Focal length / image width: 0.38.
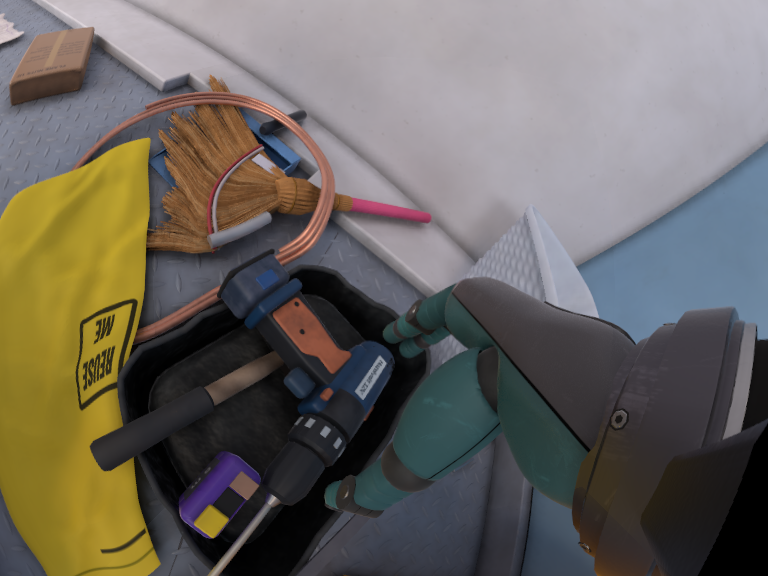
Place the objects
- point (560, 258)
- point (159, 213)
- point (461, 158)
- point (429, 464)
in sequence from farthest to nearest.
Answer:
point (461, 158), point (560, 258), point (159, 213), point (429, 464)

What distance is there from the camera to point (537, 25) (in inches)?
13.12

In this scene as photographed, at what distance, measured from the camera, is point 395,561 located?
293 mm

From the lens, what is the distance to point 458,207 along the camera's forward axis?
0.67m

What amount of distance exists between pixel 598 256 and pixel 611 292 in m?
0.13

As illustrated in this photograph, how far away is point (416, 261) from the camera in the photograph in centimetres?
58.4

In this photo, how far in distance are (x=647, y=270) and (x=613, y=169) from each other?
0.24m

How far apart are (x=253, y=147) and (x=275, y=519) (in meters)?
0.52

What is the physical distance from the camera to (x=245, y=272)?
0.24 meters

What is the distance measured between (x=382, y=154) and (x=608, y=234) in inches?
23.64

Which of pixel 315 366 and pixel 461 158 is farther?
pixel 461 158

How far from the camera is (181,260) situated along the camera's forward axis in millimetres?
311

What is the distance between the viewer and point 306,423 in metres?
0.23

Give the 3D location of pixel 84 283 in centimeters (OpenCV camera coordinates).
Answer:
(-32.5, -0.5, 20.0)

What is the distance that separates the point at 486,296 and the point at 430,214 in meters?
0.58

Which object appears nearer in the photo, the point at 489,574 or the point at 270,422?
the point at 270,422

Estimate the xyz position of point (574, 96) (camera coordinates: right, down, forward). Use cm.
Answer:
(37.8, -38.0, 40.8)

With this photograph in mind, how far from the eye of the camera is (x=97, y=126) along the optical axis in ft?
0.85

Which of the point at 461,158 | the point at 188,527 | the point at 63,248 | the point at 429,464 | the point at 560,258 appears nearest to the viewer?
the point at 429,464

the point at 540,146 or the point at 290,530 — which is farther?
the point at 540,146

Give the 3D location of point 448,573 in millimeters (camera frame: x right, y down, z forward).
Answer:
(110, 487, 323)

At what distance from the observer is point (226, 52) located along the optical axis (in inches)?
18.91

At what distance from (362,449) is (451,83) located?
62.5 cm
